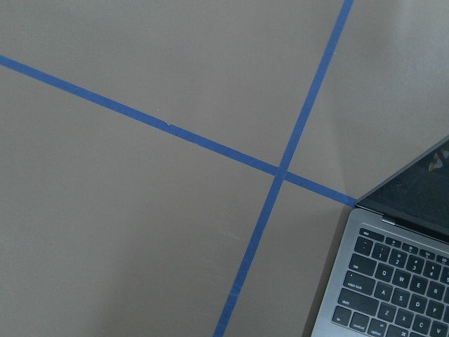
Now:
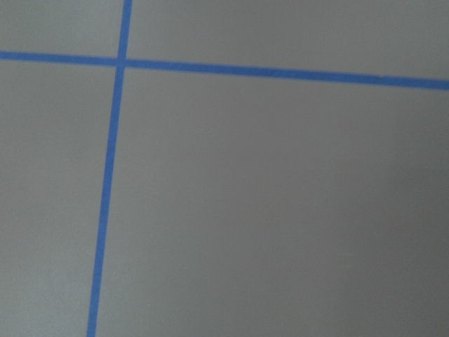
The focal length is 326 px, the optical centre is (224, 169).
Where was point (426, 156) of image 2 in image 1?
[182, 204]
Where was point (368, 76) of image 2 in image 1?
[157, 121]
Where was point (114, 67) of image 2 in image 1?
out of view
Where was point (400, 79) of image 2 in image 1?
[181, 133]
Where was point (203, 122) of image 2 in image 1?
[0, 117]
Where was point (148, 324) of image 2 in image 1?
out of view
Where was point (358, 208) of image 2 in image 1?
[112, 234]
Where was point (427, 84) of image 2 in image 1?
[202, 144]
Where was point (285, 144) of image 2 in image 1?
[67, 160]
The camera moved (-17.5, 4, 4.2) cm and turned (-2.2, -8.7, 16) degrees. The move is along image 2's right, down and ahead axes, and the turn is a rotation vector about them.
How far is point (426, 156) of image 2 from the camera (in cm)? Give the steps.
Same point in image 1: (182, 204)
Lens distortion: small
With the camera's turn undone = (182, 204) rotated by (2.2, 8.7, -16) degrees = (241, 195)
Disparity in x = 241 - 426 = -185 px
Pixels from centre = 241 - 224 = 17 px
Depth = (focal length × move right - pixels from centre × move ahead) / disparity = (326 × (-17.5) - 17 × 4.2) / (-185) = (-5705 - 71.4) / (-185) = -5776.4 / (-185) = 31.2 cm
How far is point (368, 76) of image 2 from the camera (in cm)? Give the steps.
Same point in image 1: (157, 121)
Lens distortion: small
With the camera's turn undone = (157, 121) rotated by (2.2, 8.7, -16) degrees = (194, 123)
Disparity in x = 194 - 368 = -174 px
Pixels from centre = 194 - 224 = -30 px
Depth = (focal length × move right - pixels from centre × move ahead) / disparity = (326 × (-17.5) - (-30) × 4.2) / (-174) = (-5705 - (-126)) / (-174) = -5579 / (-174) = 32.1 cm
